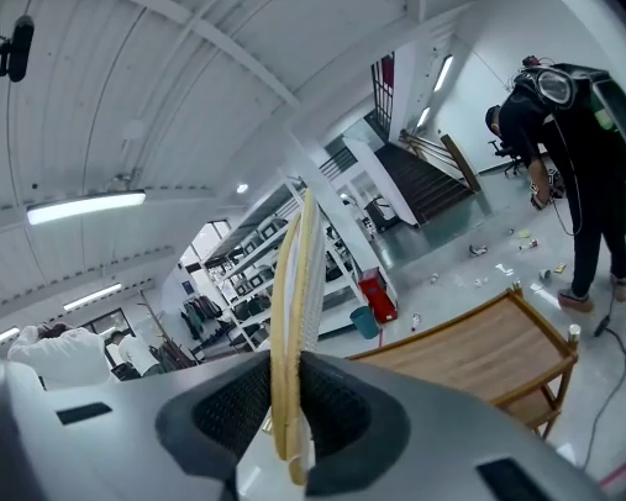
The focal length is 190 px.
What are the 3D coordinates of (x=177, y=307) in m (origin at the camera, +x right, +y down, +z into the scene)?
(-3.854, 1.622, 4.354)

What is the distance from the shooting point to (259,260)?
2932 millimetres

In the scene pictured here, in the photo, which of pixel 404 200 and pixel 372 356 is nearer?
pixel 372 356

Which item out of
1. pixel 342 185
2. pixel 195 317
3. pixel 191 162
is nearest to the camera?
pixel 191 162

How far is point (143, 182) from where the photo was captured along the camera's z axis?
1.655 m

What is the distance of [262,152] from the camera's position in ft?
7.803

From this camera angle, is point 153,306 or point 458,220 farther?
point 153,306

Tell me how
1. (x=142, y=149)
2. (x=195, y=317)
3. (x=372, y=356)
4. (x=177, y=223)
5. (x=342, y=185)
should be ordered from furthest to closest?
(x=342, y=185)
(x=195, y=317)
(x=177, y=223)
(x=142, y=149)
(x=372, y=356)

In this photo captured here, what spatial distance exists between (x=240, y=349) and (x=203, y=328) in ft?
7.902

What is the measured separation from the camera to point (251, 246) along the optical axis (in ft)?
7.706

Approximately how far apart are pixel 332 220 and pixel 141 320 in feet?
16.748

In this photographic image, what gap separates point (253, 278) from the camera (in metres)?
2.417

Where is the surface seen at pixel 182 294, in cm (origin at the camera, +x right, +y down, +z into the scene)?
(-392.2, 129.7, 471.6)

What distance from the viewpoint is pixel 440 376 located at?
1.157ft

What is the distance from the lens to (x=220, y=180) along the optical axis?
269.0 centimetres

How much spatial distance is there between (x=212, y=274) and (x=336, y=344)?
206.5 cm

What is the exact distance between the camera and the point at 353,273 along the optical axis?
7.121 feet

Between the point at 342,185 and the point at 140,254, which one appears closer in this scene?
the point at 140,254

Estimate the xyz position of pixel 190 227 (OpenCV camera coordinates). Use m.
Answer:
(-2.371, -0.481, 3.188)

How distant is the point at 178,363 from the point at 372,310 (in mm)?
2037

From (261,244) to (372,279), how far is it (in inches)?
54.81

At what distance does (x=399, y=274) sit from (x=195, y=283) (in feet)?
18.983

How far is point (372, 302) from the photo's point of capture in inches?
72.65
